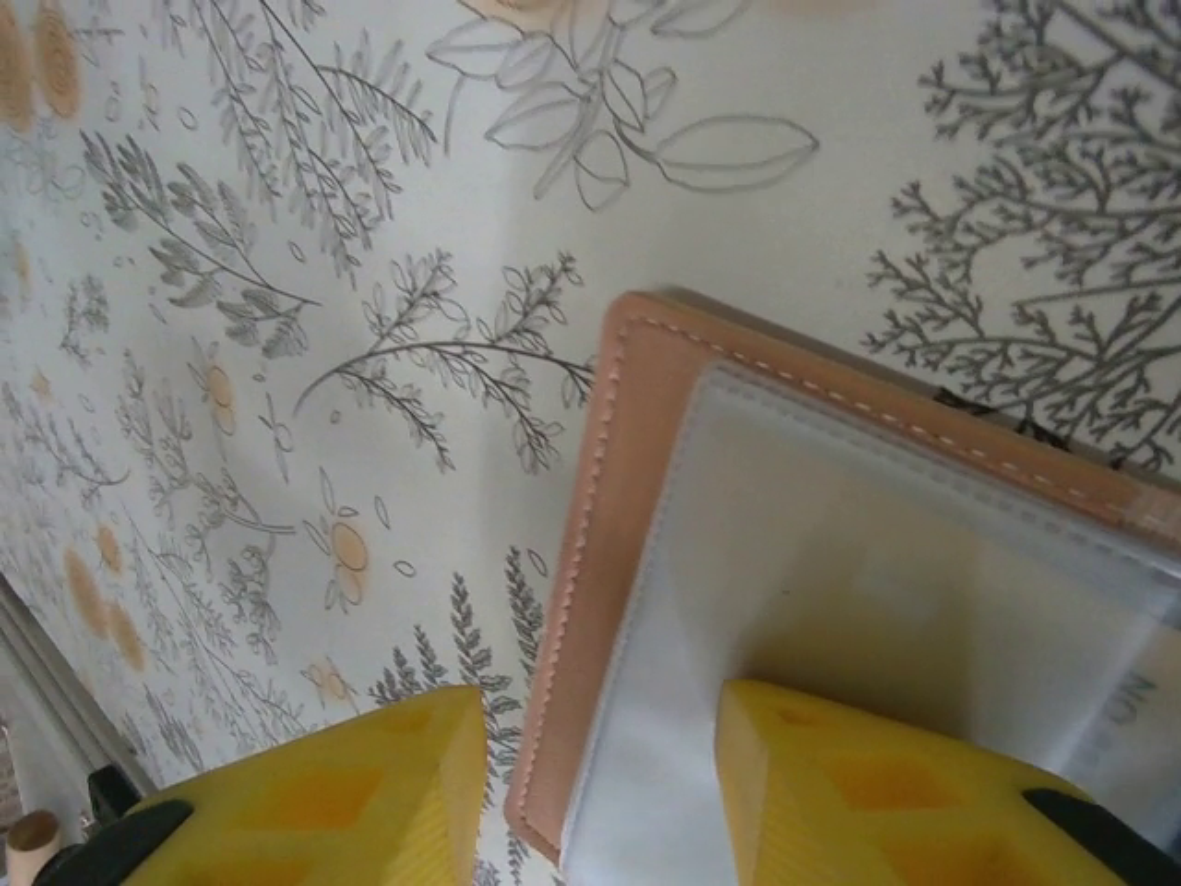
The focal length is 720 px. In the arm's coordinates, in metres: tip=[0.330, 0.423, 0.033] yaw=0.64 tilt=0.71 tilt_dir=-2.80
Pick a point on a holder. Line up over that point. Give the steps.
Holder: pixel (619, 480)
Spot straight below the gripper: (658, 675)
Gap right in the picture ≈ -0.007 m
Gap up in the picture ≈ 0.028 m
Picture right, in the arm's axes = (cos(yaw), sin(yaw)) = (cos(0.64), sin(0.64)) = (0.802, 0.597)
Picture up, in the arm's axes = (-sin(yaw), cos(yaw)) = (-0.597, 0.802)
Move = gap right × picture right + gap up × picture up = -0.007 × (0.802, 0.597) + 0.028 × (-0.597, 0.802) = (-0.022, 0.018) m
New position = tip + move = (0.330, 0.423) + (-0.022, 0.018) = (0.308, 0.441) m
Length of the move = √((-0.022)² + 0.018²) = 0.028 m
Lined up already (within 0.02 m)? 0.028 ≥ 0.02, so no
